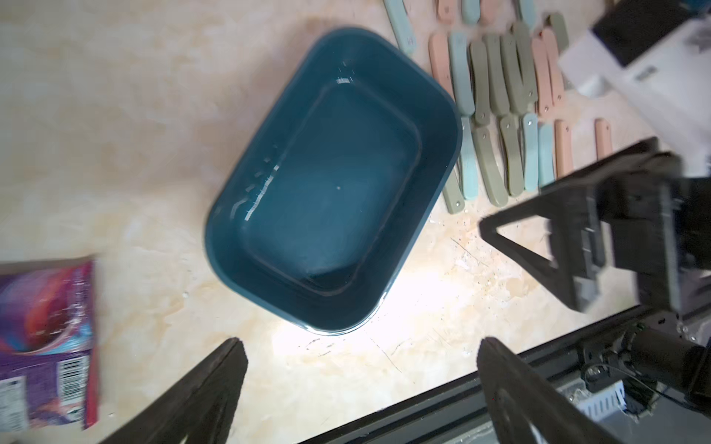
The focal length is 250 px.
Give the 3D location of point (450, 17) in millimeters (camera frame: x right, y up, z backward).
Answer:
(113, 226, -302)

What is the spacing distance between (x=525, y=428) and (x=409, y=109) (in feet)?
0.902

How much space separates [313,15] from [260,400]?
15.44 inches

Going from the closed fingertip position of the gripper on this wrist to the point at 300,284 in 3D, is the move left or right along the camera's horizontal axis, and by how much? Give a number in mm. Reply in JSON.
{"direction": "left", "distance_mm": 60}

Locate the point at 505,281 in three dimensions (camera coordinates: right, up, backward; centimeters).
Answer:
(19.8, -8.3, -33.4)

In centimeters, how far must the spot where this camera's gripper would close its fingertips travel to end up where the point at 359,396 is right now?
24.3

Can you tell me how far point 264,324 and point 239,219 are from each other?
0.353ft

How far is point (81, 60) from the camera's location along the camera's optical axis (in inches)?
8.95

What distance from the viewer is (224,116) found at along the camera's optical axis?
0.253 metres

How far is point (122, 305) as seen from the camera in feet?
0.775

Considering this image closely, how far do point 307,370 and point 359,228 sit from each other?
0.159m

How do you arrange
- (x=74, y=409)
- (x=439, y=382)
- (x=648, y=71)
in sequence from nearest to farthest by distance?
(x=648, y=71) → (x=74, y=409) → (x=439, y=382)

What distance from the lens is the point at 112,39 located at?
0.232 metres

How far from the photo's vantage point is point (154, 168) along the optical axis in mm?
241

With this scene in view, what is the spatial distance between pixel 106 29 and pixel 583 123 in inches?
22.50

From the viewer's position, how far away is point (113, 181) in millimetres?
234

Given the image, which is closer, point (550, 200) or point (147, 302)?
point (550, 200)

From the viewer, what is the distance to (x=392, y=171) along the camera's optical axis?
29.0 centimetres

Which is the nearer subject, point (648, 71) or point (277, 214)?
point (648, 71)

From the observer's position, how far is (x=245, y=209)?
25.2 cm

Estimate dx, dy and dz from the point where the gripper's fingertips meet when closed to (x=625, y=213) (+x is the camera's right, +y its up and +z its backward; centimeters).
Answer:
(13.9, 5.1, -3.3)

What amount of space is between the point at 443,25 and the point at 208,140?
298 mm

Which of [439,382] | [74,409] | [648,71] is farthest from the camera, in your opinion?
[439,382]

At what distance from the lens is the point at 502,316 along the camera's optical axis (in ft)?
1.094

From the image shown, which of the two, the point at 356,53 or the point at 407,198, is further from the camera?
the point at 407,198

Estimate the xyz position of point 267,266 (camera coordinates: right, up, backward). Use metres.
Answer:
(-0.094, -0.049, -0.259)

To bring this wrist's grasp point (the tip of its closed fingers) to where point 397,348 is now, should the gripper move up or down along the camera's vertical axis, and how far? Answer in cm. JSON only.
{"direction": "down", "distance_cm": 9.9}
